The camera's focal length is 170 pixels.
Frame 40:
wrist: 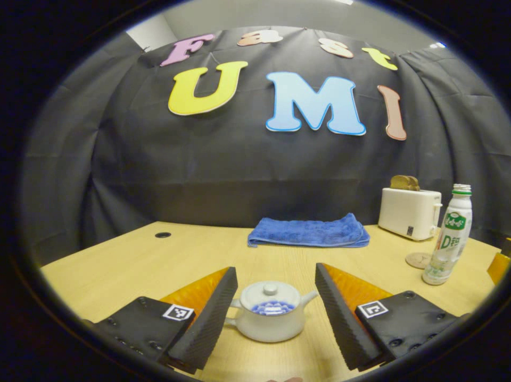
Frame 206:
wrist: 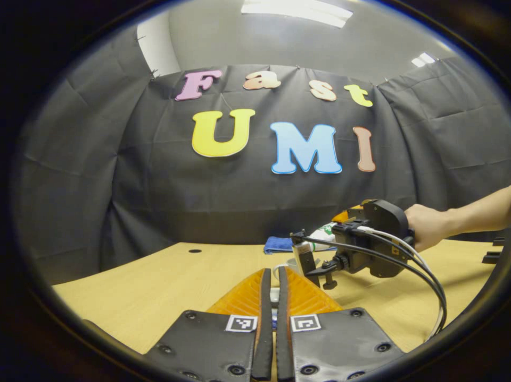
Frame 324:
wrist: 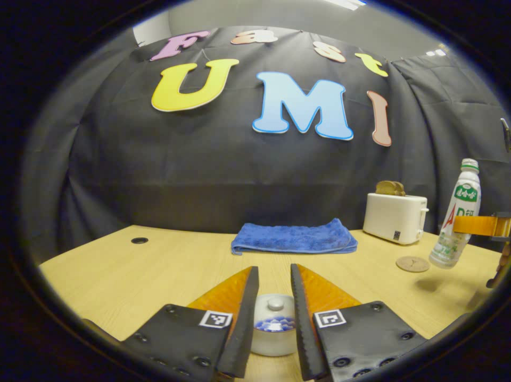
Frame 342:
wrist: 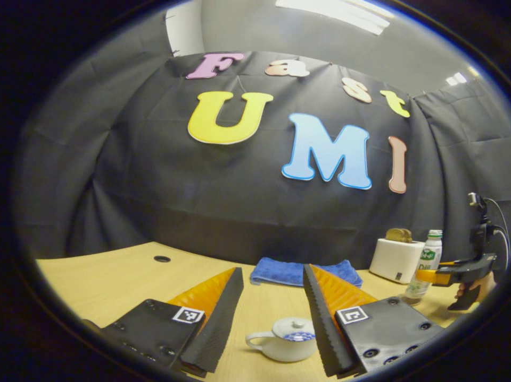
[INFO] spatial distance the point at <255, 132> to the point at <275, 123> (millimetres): 95
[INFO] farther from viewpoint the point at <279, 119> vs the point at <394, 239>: point at <279, 119>
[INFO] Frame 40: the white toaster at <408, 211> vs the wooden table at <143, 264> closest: wooden table
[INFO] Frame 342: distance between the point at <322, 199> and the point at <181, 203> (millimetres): 511
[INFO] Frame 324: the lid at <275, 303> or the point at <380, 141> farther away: point at <380, 141>
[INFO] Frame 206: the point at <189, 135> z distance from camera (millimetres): 817
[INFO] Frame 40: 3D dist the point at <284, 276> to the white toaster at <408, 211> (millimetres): 424
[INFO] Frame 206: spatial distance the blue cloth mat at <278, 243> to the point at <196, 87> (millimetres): 1178
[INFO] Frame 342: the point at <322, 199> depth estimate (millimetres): 570
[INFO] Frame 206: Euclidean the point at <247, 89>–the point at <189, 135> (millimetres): 483
